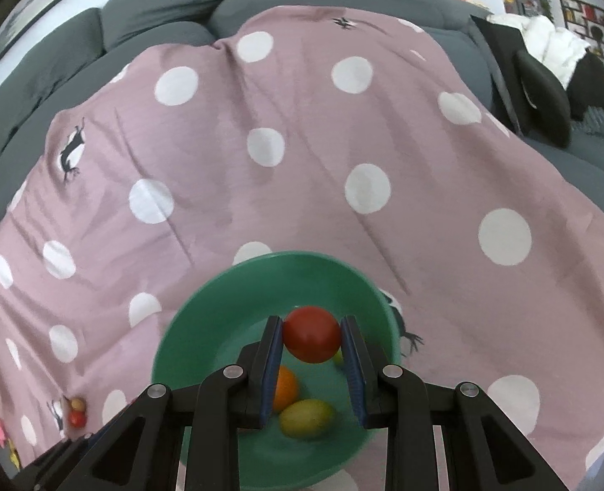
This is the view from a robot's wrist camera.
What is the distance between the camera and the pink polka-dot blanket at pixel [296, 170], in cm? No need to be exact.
39

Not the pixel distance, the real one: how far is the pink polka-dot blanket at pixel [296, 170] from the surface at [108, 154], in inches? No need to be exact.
12

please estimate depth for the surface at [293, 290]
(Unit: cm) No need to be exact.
26

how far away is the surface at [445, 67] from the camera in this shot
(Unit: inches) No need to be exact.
14

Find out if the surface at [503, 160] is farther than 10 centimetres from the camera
yes

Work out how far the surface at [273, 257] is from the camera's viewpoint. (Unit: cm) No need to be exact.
25

